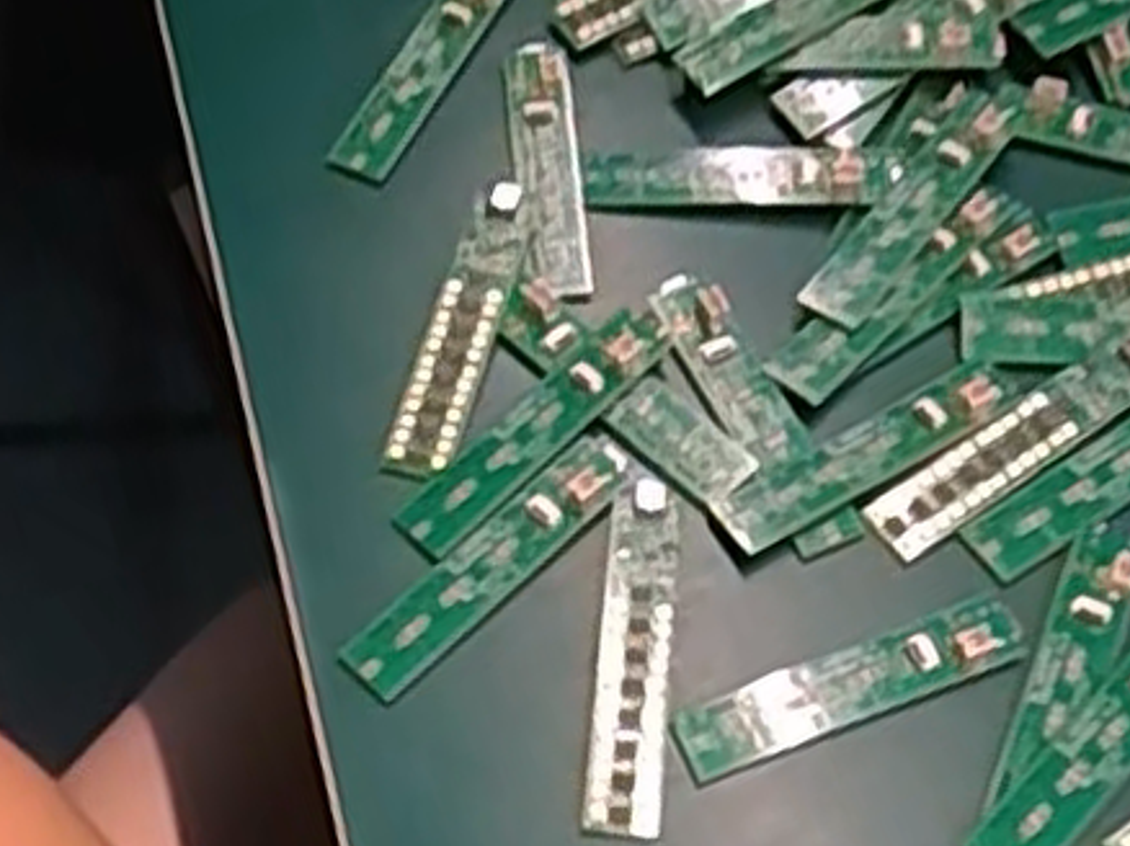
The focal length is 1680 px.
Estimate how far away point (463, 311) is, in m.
0.43
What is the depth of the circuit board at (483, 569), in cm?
40.2
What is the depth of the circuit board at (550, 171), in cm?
45.3
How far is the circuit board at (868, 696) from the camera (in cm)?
38.8
